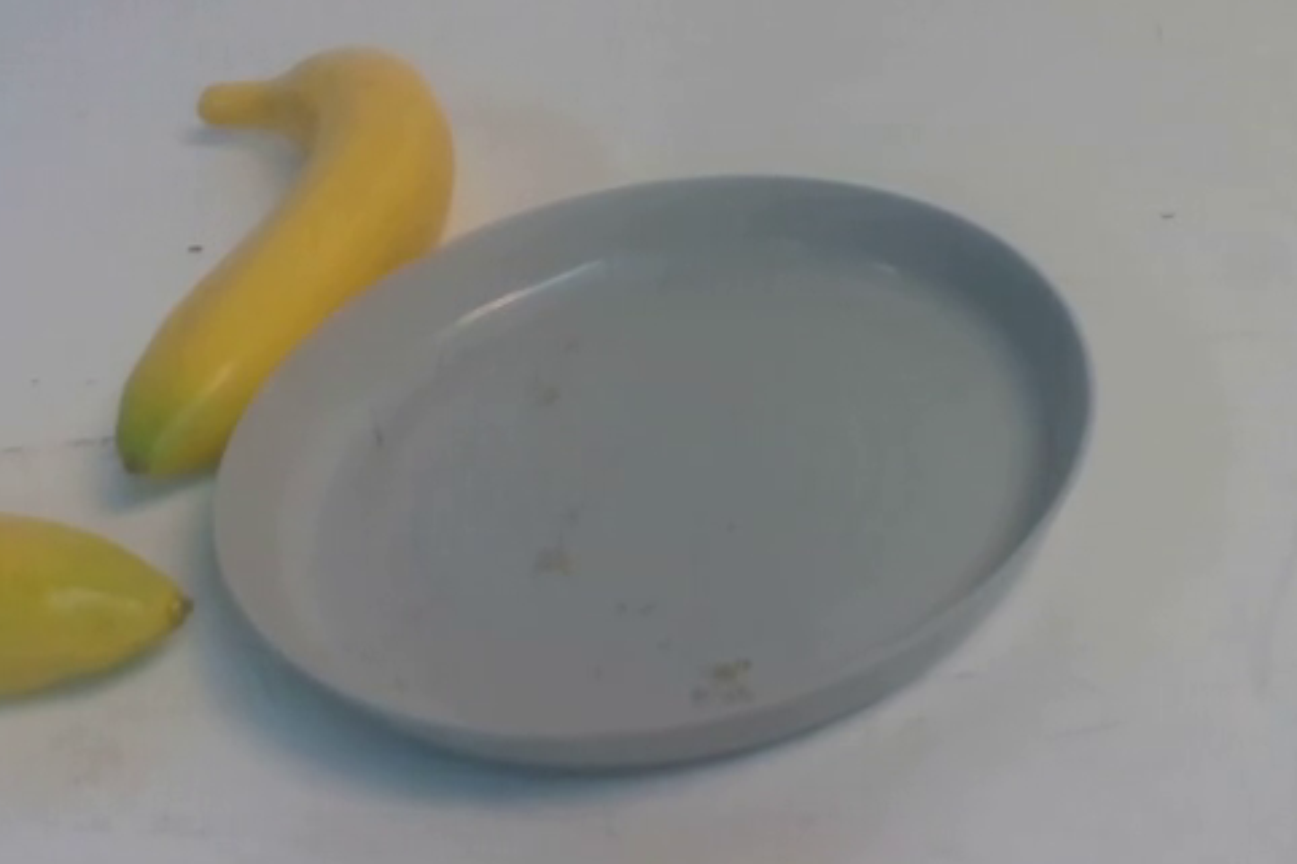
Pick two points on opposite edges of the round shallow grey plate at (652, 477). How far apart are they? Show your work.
Real size: about 18.8 cm
Edges: (219, 556), (1089, 392)
Size in the image = sqrt((1089 - 219)^2 + (556 - 392)^2) = 885 px
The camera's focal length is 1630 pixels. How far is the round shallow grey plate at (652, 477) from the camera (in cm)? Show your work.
Distance from the camera = focal length * real size / size in the image = 1630 * 18.8 / 885 = 34.6 cm
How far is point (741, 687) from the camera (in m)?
0.309
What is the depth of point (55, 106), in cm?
54.9
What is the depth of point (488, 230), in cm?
41.7
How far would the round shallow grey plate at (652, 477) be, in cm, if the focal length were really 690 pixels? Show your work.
Distance from the camera = focal length * real size / size in the image = 690 * 18.8 / 885 = 14.7 cm
